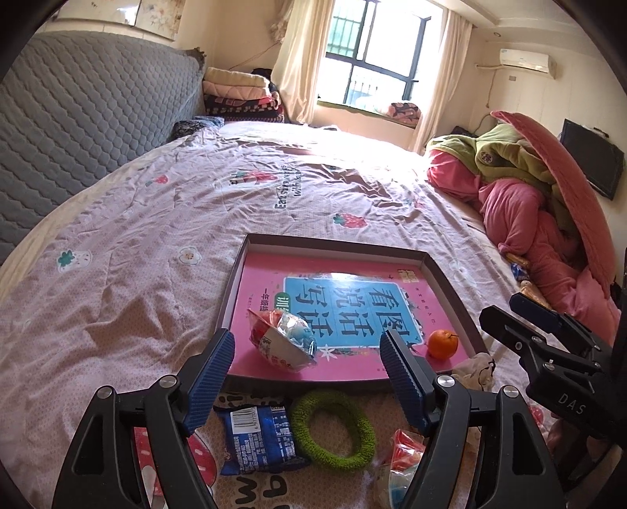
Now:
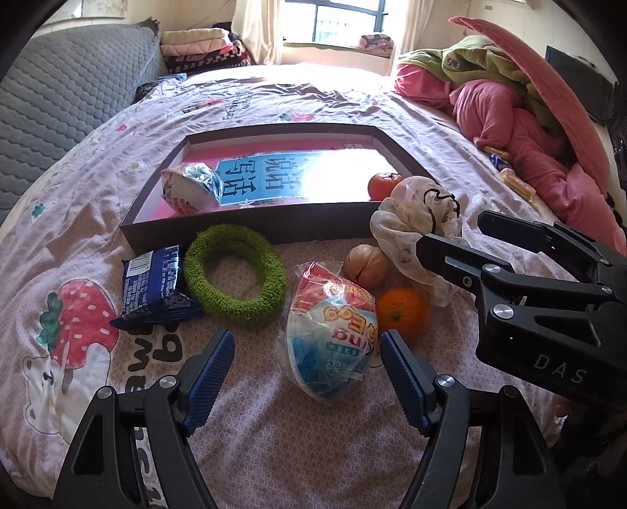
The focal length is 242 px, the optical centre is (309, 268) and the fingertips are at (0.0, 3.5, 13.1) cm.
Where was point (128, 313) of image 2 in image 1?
[247, 470]
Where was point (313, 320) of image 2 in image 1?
[406, 479]
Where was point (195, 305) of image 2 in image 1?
[306, 462]
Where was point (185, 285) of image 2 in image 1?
[298, 447]
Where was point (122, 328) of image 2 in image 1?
[229, 473]
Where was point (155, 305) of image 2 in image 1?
[274, 464]
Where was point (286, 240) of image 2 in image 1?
[364, 394]
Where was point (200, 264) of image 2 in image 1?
[308, 428]
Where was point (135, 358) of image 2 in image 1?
[241, 493]
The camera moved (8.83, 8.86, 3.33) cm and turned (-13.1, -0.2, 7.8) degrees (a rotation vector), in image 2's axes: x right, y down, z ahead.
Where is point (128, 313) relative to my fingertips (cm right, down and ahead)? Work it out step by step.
In image 1: (247, 470)
Lens distortion: too large to triangulate
Estimated depth ≈ 11.9 cm
Right of the camera ≈ -11.4 cm
Down from the camera ≈ 2.8 cm
Offset = (right, down, depth) - fingertips = (-11.4, 2.8, 11.9) - (0.0, 3.5, 13.1) = (-11.4, -0.7, -1.2) cm
Would closing now pinch that exact spot? no
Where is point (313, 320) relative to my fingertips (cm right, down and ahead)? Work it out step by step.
In image 1: (406, 479)
Lens distortion: too large to triangulate
Estimated depth ≈ 11.1 cm
Right of the camera = (x - centre x) × depth / focal length = (313 - 309) × 11.1 / 242 = 0.2 cm
Down from the camera = (y - centre y) × depth / focal length = (320 - 268) × 11.1 / 242 = 2.4 cm
Offset = (right, down, depth) - fingertips = (0.2, 2.4, 11.1) - (0.0, 3.5, 13.1) = (0.2, -1.1, -2.0) cm
Would closing now pinch that exact spot? maybe
